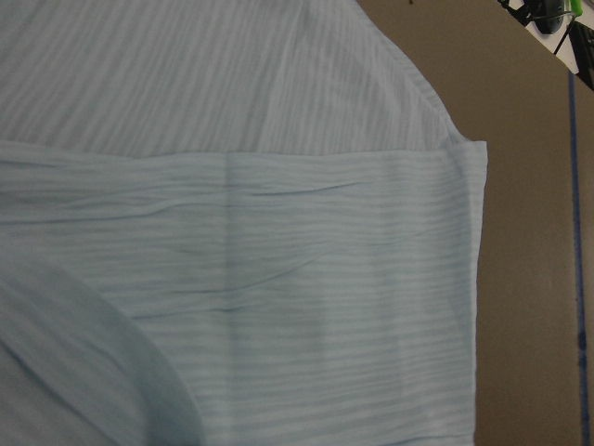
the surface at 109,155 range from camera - 16.9 cm
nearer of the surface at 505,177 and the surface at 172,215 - the surface at 172,215
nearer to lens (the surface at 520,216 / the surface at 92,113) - the surface at 92,113
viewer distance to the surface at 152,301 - 16.3 cm
